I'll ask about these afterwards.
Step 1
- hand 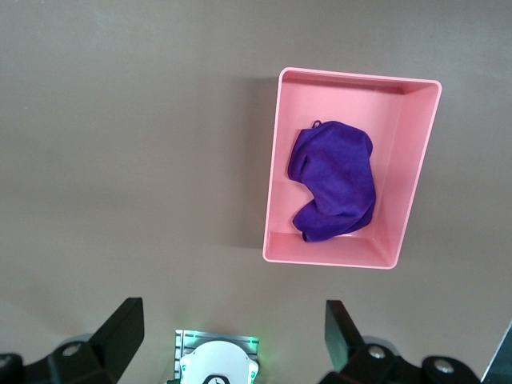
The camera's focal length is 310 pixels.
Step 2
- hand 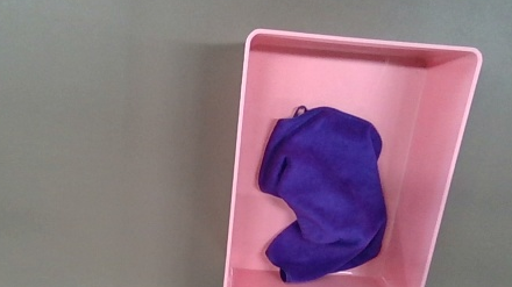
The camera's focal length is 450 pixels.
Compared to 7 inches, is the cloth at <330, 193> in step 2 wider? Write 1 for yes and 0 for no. 0
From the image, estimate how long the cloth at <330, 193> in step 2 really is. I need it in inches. 8.8 inches
